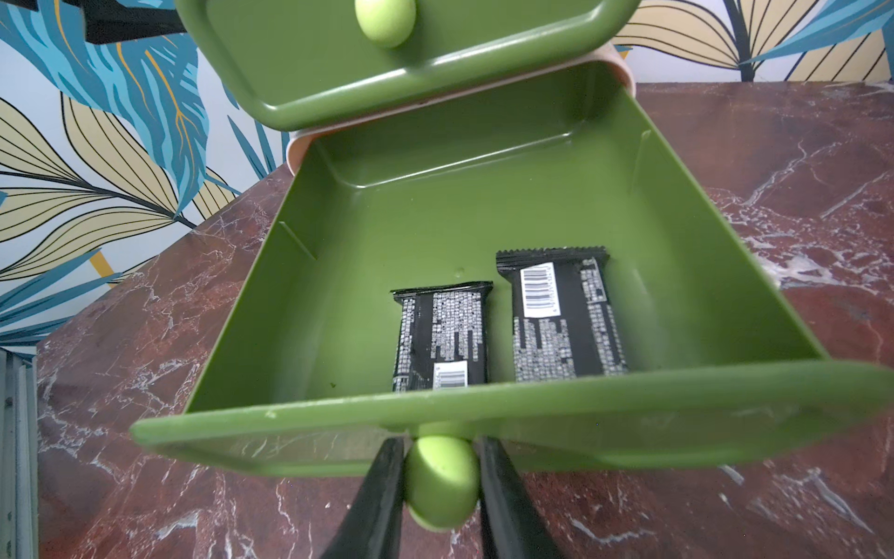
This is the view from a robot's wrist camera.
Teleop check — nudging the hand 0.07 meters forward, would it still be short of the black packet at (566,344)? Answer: no
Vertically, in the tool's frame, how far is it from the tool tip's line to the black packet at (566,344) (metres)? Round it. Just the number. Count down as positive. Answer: -0.01
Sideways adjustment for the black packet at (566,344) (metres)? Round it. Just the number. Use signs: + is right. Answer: 0.05
